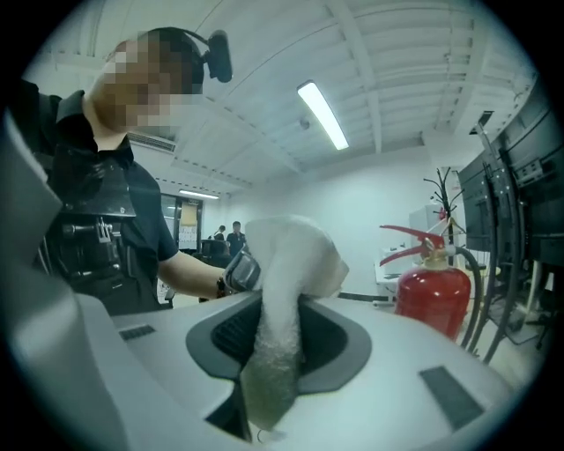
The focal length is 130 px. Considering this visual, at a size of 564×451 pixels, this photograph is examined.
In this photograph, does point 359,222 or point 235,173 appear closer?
point 359,222

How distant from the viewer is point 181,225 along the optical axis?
3717 mm

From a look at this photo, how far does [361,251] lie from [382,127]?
2.138 metres

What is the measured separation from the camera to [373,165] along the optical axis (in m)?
2.063

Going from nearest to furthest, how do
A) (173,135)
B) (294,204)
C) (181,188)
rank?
(173,135) → (294,204) → (181,188)

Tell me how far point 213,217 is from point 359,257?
4350 millimetres

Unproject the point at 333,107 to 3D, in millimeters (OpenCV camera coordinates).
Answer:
(726, -1592, 1402)

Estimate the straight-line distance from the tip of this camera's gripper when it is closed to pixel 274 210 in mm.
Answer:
3278

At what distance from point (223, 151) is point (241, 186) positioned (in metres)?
1.412

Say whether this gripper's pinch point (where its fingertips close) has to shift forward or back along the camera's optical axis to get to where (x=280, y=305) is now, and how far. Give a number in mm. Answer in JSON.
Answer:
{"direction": "back", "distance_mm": 21}

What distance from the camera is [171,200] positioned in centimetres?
360.8

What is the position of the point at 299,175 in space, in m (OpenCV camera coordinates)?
(0.443, -1.148, 3.032)

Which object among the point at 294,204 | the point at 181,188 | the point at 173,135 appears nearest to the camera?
the point at 173,135

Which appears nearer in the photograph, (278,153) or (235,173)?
(278,153)

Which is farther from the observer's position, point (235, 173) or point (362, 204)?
point (235, 173)

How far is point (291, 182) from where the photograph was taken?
314.7 centimetres

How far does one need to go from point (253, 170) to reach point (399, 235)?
3352 mm

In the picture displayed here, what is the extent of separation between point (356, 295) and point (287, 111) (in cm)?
315.3

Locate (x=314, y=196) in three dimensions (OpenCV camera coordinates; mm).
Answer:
(716, -579, 2747)

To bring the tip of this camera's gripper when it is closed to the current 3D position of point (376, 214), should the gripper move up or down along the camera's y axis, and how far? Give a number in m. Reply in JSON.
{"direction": "up", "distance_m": 0.217}

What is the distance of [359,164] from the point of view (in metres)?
2.215

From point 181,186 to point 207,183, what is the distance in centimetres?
93.8

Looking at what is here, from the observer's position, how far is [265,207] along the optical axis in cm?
356.3

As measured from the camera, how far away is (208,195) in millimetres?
4085

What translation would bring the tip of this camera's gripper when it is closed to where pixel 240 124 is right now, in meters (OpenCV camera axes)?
(-0.582, -1.509, 1.528)

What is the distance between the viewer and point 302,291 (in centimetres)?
9.4

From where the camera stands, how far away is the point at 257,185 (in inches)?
151.64
